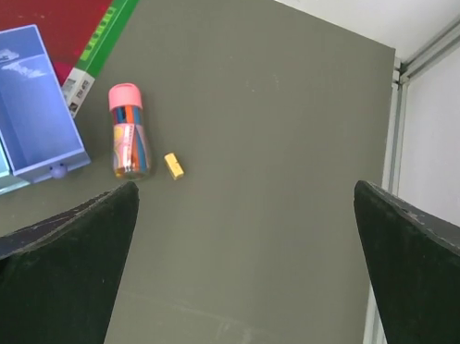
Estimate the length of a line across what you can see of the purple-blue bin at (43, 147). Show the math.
True span ≈ 17.9 cm
Opposite edges: (3, 31), (54, 176)
Span in the image = √((54 − 3)² + (176 − 31)²) = 154 px
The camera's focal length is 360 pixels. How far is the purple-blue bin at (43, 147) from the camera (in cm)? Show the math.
Depth = focal length × true span / span in the image = 360 × 17.9 / 154 = 41.8 cm
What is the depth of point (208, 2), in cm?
61.5
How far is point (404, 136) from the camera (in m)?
0.658
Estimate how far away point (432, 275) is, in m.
0.086
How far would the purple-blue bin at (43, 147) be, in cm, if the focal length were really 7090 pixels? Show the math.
Depth = focal length × true span / span in the image = 7090 × 17.9 / 154 = 824.1 cm
